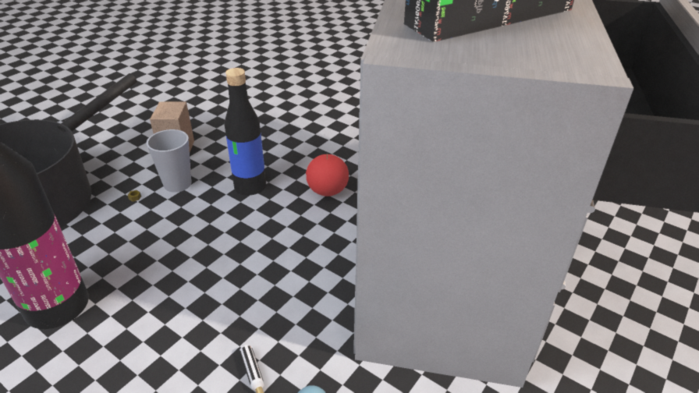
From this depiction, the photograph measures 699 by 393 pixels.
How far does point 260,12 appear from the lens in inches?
67.89

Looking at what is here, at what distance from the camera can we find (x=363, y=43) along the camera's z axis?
1543 mm

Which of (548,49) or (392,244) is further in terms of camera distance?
(392,244)

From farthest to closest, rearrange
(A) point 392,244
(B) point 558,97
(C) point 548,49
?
(A) point 392,244 > (C) point 548,49 > (B) point 558,97

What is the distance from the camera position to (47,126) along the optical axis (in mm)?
986

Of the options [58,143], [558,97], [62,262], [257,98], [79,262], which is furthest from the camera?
[257,98]

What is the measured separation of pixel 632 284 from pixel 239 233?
62.9 centimetres

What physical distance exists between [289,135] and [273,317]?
0.487 m

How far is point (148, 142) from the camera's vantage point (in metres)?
0.962

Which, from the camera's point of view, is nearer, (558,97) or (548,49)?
(558,97)

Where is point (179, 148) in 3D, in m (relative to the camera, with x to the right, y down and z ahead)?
(-0.296, -0.083, 0.947)

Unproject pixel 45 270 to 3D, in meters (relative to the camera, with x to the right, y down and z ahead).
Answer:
(-0.395, 0.097, 0.710)

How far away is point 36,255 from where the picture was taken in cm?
69.0

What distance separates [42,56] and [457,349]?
1.352 meters

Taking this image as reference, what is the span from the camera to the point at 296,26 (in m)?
1.632

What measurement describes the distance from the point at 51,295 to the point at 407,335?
47.7cm

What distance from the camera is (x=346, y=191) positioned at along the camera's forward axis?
39.92 inches

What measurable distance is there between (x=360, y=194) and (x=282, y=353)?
299 millimetres

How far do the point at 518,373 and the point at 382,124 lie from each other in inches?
15.27

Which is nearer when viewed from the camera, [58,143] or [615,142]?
[615,142]

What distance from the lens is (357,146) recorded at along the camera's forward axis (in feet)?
3.716

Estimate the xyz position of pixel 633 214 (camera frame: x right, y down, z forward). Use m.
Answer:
(0.503, 0.033, 0.969)

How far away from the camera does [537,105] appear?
1.505 feet
